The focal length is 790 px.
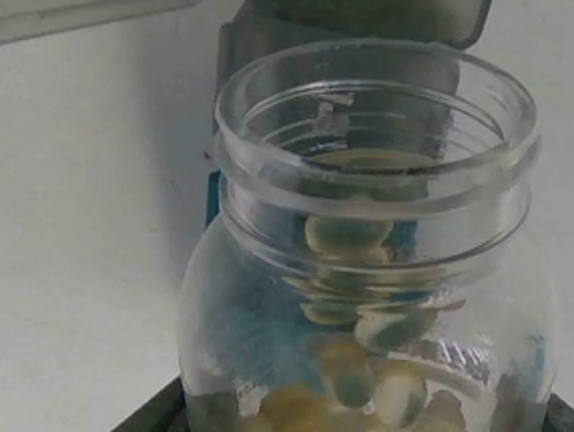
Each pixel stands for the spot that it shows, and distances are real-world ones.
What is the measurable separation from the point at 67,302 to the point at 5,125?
2.13 inches

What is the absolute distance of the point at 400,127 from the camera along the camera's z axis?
0.107 meters

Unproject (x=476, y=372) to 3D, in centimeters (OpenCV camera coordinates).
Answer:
(2.2, 1.8, 8.9)

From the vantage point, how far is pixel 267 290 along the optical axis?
0.298 feet

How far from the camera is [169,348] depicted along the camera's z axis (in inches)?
8.51

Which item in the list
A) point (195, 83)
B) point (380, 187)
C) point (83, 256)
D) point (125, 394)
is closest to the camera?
point (380, 187)

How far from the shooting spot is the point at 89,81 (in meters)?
0.166

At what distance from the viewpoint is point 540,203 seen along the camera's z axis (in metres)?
0.163

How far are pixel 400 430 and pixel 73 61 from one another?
108 millimetres

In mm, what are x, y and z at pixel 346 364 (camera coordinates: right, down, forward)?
(7, 17, 88)

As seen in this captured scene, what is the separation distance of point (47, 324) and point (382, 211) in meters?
0.160

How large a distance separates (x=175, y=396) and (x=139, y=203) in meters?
0.072

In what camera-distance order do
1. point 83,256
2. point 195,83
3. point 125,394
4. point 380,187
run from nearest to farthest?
point 380,187
point 195,83
point 83,256
point 125,394

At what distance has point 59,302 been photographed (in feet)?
0.695

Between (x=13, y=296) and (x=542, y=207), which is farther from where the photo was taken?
(x=13, y=296)

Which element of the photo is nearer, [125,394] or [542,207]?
[542,207]

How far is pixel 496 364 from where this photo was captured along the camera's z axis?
9.1 cm

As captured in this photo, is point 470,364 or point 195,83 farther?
point 195,83

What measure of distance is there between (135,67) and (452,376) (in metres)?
0.100

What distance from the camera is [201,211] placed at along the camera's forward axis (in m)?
0.182

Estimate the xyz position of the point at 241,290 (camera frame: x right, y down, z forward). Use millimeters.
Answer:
(-5, 9, 93)

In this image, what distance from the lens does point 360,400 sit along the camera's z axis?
0.088 metres

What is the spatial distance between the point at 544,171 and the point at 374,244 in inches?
3.41
